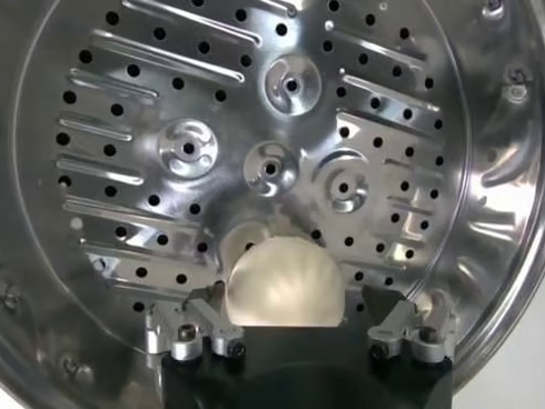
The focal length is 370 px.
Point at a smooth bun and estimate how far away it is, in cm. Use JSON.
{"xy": [284, 285], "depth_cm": 23.4}
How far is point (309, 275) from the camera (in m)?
0.235
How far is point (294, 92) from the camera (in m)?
0.220
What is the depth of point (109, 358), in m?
0.207
